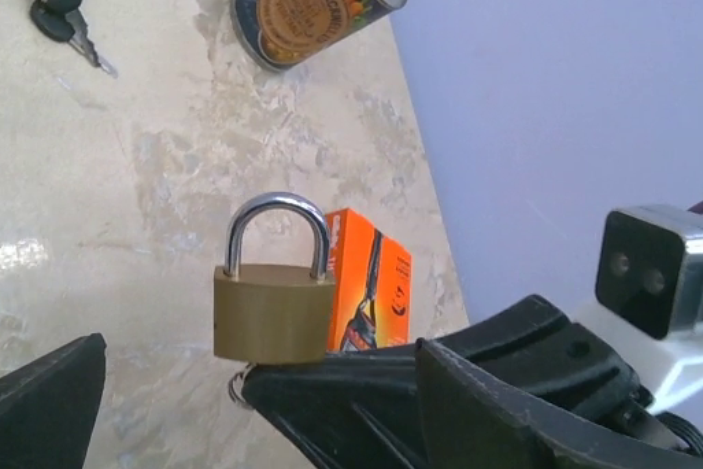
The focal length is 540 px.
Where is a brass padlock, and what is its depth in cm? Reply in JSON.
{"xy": [273, 309], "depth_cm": 16.3}
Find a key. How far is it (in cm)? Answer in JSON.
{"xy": [81, 44], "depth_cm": 29.5}
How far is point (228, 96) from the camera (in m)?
0.381
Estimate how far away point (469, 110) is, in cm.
60.8
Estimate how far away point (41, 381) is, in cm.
11.0
